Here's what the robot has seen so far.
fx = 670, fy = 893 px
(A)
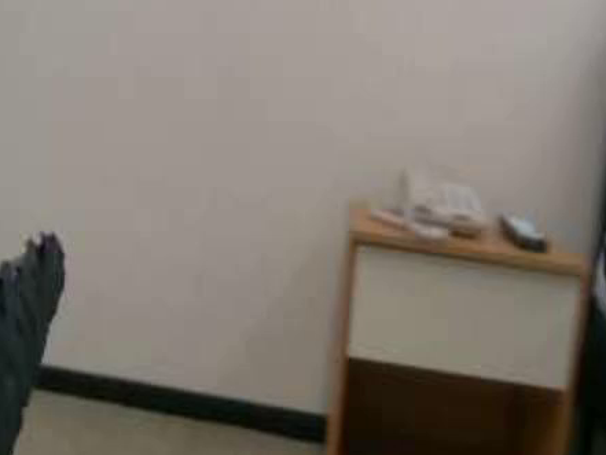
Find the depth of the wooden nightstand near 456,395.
139 cm
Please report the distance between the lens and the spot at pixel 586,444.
143 cm
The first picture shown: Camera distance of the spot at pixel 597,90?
140 cm
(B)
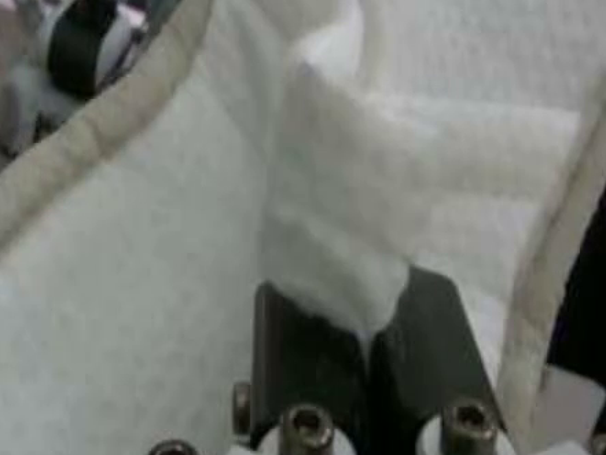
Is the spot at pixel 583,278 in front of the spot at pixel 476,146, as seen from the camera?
No
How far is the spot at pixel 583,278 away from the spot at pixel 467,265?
81 cm
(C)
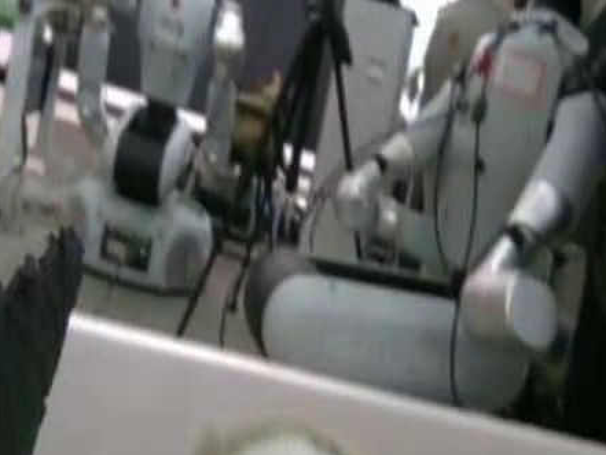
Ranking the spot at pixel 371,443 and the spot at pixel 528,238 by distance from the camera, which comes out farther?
The spot at pixel 528,238
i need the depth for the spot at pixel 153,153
251 cm
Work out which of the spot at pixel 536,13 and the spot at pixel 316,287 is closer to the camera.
The spot at pixel 316,287
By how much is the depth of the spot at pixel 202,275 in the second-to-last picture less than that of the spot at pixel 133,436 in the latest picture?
44 cm
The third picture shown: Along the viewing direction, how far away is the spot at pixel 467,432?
66 cm
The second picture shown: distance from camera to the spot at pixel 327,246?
12 cm
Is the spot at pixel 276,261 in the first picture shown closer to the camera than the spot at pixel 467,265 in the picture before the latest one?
No
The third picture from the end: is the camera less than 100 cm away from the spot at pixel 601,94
No
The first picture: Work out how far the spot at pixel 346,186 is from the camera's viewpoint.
146 cm
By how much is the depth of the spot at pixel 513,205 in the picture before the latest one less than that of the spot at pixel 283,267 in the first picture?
135 cm
